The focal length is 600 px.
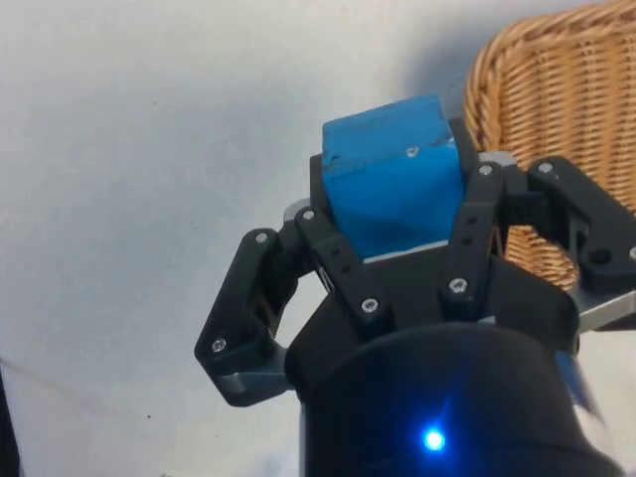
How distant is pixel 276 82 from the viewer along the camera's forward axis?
14.42 inches

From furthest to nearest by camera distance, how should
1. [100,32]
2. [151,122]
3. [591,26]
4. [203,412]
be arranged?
[203,412] > [151,122] > [100,32] > [591,26]

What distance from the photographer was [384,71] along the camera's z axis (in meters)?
0.363

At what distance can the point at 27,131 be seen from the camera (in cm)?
38.2

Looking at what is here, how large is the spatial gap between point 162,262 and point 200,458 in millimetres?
238

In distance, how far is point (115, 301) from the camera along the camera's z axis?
467 mm

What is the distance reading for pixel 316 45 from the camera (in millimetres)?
353

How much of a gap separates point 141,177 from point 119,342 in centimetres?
15.9

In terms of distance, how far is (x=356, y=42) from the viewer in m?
0.353

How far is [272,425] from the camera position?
1.834 feet

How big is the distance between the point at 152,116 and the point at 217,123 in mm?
40

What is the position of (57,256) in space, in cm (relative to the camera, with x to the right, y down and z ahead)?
(-19.0, 0.6, 44.0)

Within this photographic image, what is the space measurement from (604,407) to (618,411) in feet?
0.046

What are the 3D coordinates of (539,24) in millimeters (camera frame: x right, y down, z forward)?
(103, -106, 287)

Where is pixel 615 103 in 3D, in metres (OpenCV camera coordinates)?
(0.176, -0.087, 0.364)

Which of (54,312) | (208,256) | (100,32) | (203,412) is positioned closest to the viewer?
(100,32)

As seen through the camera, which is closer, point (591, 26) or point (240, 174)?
point (591, 26)

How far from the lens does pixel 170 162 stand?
1.301 ft

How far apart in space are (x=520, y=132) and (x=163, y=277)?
0.886ft

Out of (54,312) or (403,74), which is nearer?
(403,74)

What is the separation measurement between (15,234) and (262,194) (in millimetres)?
177

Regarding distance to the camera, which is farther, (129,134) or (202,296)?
(202,296)

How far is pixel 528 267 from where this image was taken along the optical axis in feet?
1.347
